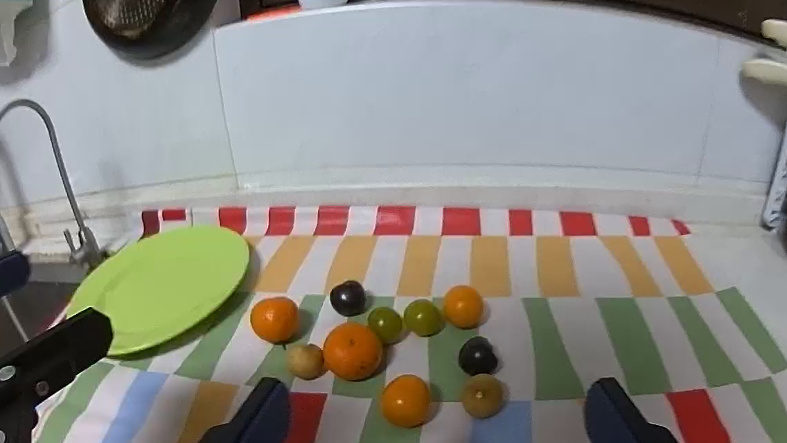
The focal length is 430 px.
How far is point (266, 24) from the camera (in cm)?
38.7
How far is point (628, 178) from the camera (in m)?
0.474
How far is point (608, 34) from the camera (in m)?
0.387
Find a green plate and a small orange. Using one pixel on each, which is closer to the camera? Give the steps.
Green plate: at (167, 280), depth ≈ 39.0 cm
Small orange: at (352, 349), depth ≈ 28.1 cm
Depths: 28.1 < 39.0
Answer: small orange
